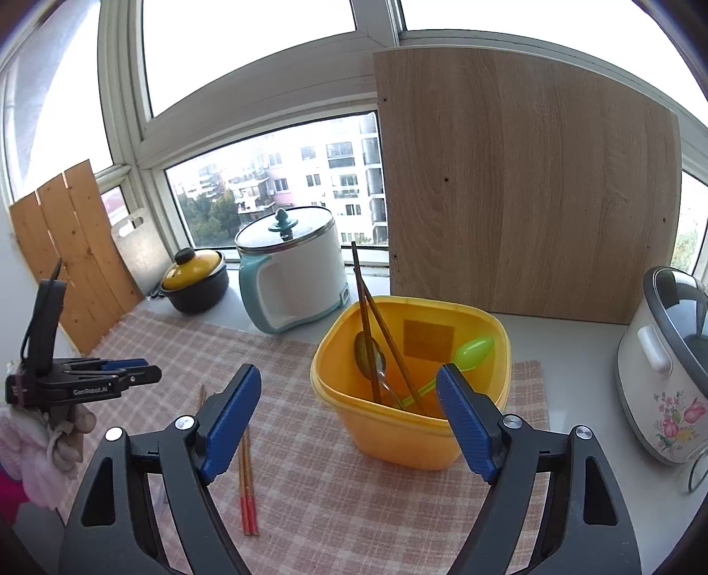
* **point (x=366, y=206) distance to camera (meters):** 0.531
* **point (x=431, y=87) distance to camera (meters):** 0.278
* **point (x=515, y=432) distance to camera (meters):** 0.065
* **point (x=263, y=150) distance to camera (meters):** 0.511
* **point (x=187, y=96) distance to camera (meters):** 0.408
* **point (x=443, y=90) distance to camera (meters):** 0.275
